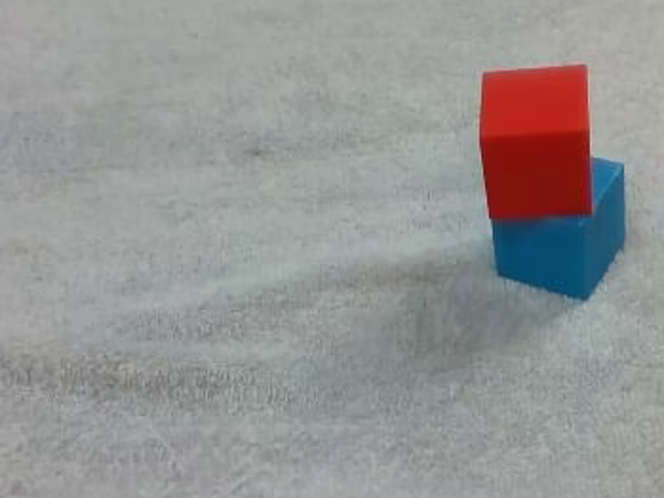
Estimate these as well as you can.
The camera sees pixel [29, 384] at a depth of 0.455 metres.
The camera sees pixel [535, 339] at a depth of 0.429 metres.
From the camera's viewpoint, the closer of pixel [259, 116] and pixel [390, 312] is pixel [390, 312].
